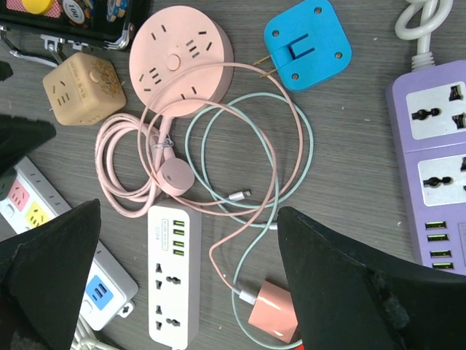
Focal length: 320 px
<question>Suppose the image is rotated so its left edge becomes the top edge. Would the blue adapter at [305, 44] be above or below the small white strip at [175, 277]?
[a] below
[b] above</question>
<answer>[a] below</answer>
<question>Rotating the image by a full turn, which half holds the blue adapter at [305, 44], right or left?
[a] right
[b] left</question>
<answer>[a] right</answer>
